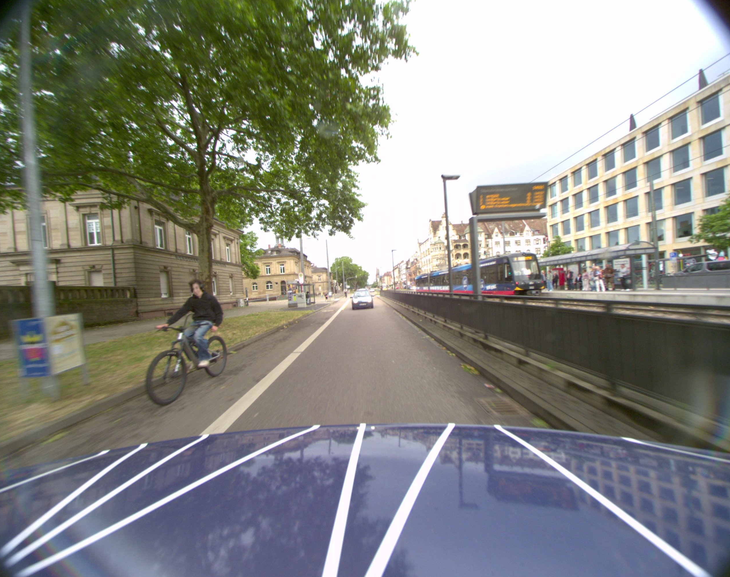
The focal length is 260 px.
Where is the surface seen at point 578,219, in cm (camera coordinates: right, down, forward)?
(3550, -1133, 4393)

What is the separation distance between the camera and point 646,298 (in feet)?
40.7

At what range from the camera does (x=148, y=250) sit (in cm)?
1892

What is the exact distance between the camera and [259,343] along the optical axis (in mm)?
8900

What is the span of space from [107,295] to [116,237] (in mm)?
4472

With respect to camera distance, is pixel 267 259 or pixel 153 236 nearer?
pixel 153 236

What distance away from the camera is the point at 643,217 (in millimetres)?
33330

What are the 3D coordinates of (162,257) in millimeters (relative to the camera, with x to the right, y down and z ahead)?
(-15817, -2425, 20438)

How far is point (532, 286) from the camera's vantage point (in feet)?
58.9

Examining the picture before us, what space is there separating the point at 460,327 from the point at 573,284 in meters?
20.2

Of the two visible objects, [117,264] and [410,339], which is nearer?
[410,339]

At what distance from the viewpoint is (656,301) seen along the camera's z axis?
1198 cm

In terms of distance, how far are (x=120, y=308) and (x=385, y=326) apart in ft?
57.1

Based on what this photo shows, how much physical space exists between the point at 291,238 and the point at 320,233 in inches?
125

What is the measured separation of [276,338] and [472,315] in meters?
6.97

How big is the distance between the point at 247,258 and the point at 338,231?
28585 mm

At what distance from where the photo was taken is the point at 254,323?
13.7 meters

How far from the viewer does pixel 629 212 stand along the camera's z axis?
35.8 m

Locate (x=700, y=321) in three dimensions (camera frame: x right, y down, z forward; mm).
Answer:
(10814, 1069, 8496)

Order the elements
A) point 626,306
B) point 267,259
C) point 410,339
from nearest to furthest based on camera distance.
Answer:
point 410,339
point 626,306
point 267,259

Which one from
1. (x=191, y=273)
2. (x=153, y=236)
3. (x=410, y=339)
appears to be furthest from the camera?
(x=191, y=273)

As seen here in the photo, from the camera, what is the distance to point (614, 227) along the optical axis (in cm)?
3714

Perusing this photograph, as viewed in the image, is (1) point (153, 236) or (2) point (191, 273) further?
(2) point (191, 273)
